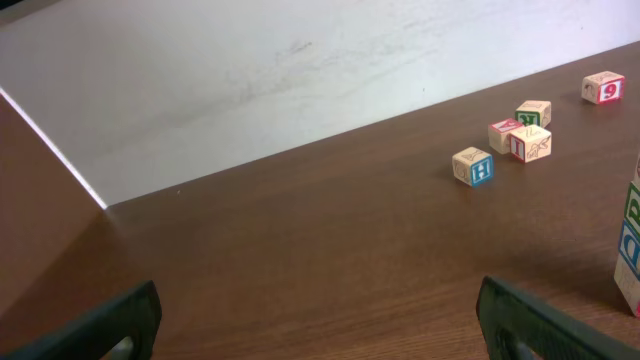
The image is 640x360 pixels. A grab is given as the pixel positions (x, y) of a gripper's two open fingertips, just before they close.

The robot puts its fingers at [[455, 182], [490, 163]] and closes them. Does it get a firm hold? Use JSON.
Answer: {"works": true}

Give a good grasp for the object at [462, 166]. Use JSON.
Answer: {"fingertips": [[440, 183], [494, 157]]}

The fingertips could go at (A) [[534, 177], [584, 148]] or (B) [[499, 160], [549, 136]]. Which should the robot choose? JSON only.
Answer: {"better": "B", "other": "misses"}

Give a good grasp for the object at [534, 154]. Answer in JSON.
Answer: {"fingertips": [[486, 140], [554, 154]]}

